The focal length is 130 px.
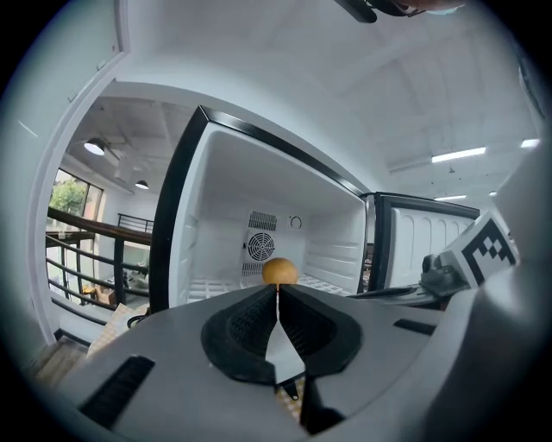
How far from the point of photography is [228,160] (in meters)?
0.184

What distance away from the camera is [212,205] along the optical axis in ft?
1.020

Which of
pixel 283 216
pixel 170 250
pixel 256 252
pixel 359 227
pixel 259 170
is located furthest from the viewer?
pixel 283 216

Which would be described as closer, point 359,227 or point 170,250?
point 170,250

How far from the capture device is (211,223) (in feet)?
1.013

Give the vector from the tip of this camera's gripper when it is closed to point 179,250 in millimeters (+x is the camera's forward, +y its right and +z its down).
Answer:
(0, -104, -24)

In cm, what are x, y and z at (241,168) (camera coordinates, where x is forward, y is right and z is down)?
(20.9, -6.1, -8.9)

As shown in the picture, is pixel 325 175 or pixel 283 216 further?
pixel 283 216

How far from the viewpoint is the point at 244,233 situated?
0.352 meters

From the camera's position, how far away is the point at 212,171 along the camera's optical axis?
21.5 centimetres

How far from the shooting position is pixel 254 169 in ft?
0.694

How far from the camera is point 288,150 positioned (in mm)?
180

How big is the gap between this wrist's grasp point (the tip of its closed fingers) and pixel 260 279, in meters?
0.266

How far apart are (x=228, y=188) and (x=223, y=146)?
165mm

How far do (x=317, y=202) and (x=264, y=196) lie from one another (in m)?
0.144

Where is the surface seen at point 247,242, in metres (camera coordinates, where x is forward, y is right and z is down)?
(0.354, -0.084, 0.059)

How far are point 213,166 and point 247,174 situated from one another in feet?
0.203

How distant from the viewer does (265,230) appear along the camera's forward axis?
0.384 meters

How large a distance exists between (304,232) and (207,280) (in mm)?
338

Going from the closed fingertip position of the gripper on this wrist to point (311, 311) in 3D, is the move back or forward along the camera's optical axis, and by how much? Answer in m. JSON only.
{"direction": "back", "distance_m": 0.041}

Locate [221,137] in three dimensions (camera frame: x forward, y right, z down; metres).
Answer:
(0.139, -0.070, -0.105)

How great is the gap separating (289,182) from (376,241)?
248 millimetres

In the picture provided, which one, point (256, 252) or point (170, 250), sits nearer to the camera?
point (170, 250)

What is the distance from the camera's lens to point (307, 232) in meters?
0.462

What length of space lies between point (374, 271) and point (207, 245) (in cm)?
41.3

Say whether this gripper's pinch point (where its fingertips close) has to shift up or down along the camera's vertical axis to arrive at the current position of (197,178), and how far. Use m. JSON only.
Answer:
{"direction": "up", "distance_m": 0.102}

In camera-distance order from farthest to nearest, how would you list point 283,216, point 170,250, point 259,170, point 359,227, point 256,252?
point 283,216 > point 256,252 > point 359,227 > point 259,170 > point 170,250
